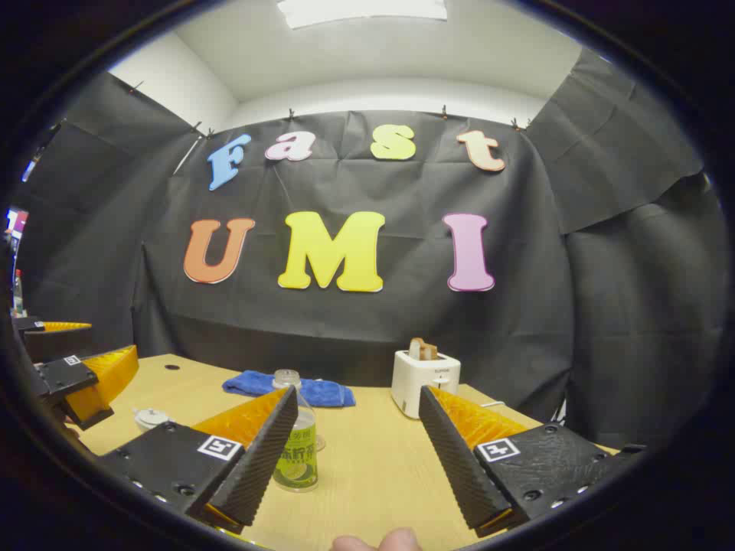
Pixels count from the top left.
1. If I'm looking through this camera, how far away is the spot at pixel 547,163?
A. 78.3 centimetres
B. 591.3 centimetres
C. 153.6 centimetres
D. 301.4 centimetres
A. 78.3 centimetres
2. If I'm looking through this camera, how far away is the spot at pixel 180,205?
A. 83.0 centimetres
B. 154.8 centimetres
A. 83.0 centimetres
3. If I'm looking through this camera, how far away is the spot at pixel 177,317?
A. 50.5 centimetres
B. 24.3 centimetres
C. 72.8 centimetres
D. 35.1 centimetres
C. 72.8 centimetres
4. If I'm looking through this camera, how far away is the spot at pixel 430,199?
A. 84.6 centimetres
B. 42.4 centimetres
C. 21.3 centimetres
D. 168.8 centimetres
A. 84.6 centimetres
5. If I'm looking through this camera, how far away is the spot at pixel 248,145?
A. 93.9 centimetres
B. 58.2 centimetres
A. 93.9 centimetres
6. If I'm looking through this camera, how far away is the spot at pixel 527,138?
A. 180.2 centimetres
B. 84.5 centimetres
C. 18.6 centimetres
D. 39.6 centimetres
B. 84.5 centimetres
